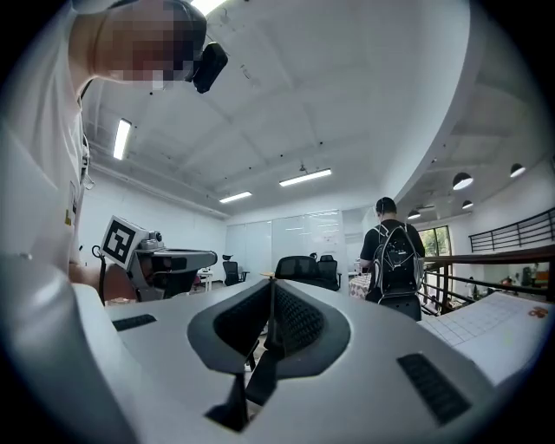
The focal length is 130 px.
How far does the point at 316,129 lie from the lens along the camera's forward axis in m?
2.553

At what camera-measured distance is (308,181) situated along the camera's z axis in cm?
417.3

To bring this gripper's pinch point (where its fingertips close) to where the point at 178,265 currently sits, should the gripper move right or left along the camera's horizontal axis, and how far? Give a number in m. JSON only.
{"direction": "left", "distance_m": 0.144}

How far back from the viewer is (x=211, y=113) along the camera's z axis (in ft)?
6.961

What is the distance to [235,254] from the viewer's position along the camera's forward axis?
505.2cm

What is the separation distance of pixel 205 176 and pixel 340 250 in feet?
15.945

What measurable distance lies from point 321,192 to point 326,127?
1882mm

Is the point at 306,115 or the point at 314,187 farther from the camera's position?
the point at 314,187

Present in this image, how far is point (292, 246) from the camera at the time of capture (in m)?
3.956

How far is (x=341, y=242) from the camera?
3.272m

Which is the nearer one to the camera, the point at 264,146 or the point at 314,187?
the point at 264,146

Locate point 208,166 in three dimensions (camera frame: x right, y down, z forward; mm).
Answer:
(-2059, -1623, 3701)

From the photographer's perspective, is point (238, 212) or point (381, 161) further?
point (238, 212)

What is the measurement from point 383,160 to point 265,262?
168.69 inches

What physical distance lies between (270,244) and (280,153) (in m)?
2.813

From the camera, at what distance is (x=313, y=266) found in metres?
0.973

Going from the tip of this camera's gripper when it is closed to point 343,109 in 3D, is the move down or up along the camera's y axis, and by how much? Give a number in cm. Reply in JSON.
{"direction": "up", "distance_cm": 219.8}

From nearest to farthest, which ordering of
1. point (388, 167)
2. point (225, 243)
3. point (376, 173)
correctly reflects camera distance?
point (388, 167), point (376, 173), point (225, 243)

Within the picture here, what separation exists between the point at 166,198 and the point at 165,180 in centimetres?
59.7

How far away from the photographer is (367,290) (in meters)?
1.301

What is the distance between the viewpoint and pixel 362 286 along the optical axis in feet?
4.581

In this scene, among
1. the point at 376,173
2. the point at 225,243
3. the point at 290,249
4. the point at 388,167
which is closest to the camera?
the point at 388,167

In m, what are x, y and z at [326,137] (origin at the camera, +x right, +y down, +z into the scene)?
(1.211, -1.909, 2.722)

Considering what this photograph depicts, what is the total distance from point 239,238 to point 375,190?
4.894 metres

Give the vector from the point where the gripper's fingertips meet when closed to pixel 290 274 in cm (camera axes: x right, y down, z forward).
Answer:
(13.7, 40.8, 92.8)

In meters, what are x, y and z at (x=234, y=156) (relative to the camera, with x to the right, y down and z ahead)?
(-1.127, -1.726, 3.412)

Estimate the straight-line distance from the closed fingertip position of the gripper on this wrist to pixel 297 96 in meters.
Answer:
2.897
